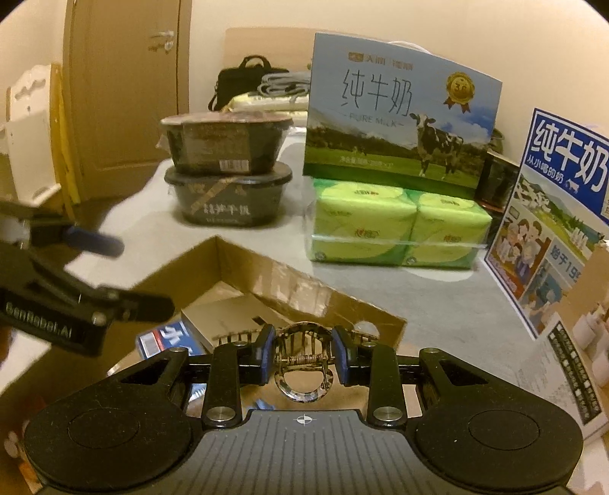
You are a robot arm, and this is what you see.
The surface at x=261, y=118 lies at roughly 0.366 m from the camera.
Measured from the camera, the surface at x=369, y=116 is 0.326 m away.
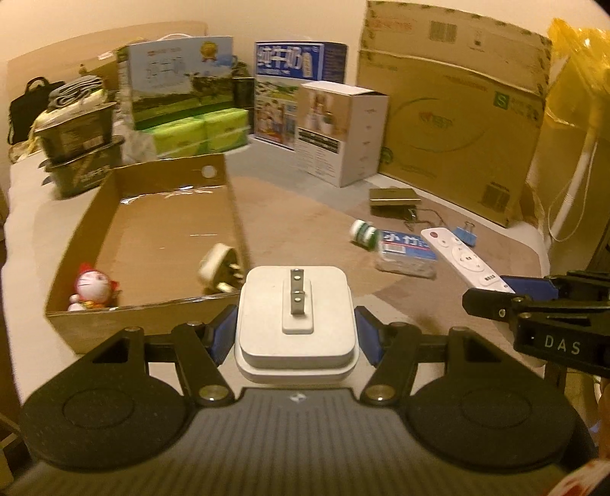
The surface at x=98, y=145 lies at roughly 0.490 m from the camera.
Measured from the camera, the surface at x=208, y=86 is 0.602 m away.
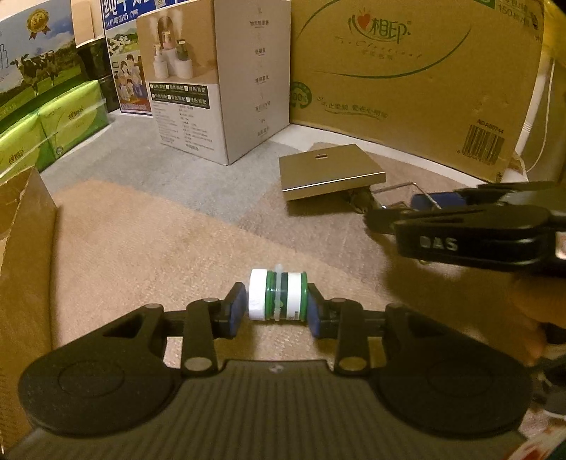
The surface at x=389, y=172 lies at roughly 0.277 m from the camera.
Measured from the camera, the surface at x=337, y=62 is 0.276 m away.
